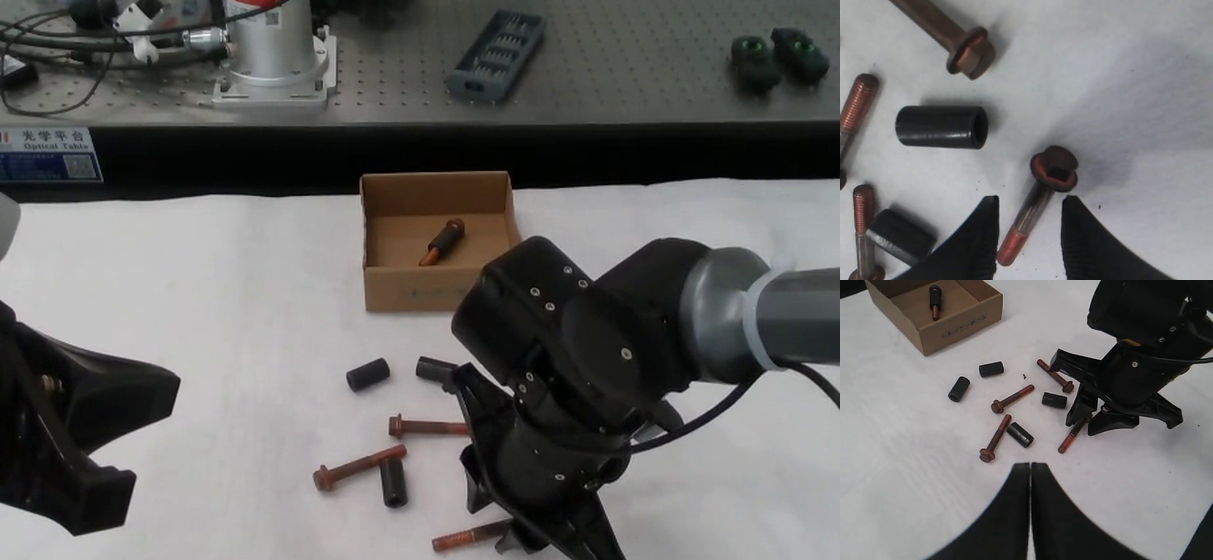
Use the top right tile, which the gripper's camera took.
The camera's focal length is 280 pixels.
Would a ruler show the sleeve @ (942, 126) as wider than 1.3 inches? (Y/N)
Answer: N
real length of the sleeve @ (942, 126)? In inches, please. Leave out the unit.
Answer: 1.5
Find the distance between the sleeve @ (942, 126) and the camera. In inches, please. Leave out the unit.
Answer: 4.5
